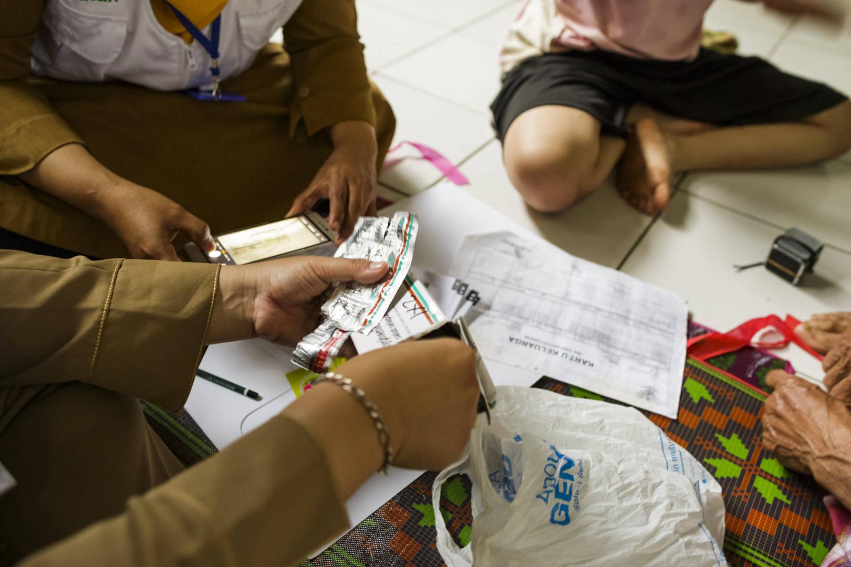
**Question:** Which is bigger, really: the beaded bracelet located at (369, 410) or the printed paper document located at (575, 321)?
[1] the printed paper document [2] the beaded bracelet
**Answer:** [1] the printed paper document

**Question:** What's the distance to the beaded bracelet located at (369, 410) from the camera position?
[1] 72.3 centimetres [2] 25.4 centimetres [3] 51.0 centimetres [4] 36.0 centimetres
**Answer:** [3] 51.0 centimetres

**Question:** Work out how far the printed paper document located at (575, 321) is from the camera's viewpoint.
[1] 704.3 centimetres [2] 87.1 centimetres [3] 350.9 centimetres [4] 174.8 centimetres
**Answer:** [2] 87.1 centimetres

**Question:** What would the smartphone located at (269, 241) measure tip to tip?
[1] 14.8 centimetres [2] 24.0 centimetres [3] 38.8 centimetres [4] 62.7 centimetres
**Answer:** [1] 14.8 centimetres

